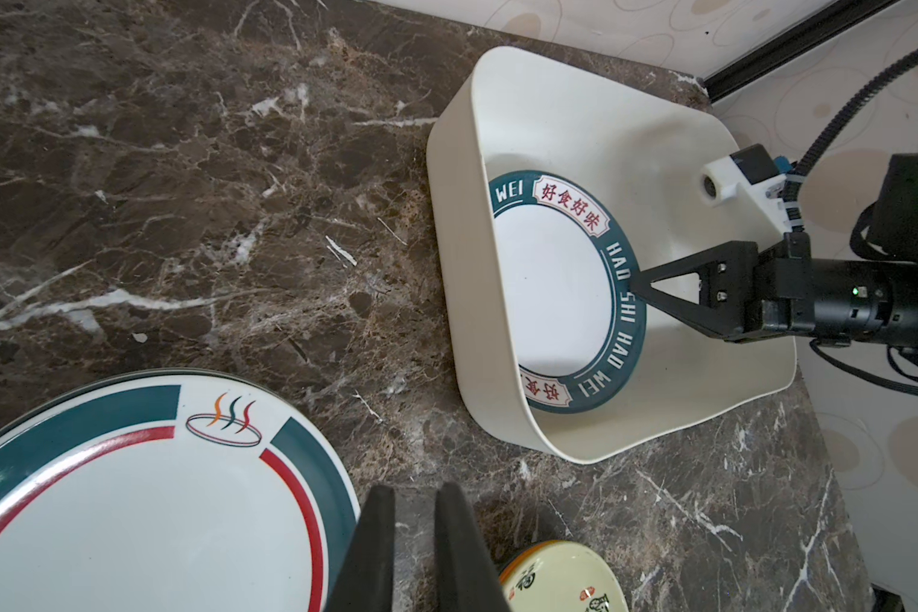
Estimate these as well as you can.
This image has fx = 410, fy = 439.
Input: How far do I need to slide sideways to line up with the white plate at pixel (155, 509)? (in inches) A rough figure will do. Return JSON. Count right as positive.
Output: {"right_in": -5}
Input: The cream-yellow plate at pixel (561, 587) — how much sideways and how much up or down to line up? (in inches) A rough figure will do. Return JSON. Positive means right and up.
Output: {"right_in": 4, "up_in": -8}
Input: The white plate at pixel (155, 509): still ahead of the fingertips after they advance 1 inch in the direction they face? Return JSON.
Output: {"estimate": true}
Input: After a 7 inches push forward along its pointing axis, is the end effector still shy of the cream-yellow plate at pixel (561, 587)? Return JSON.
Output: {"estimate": false}
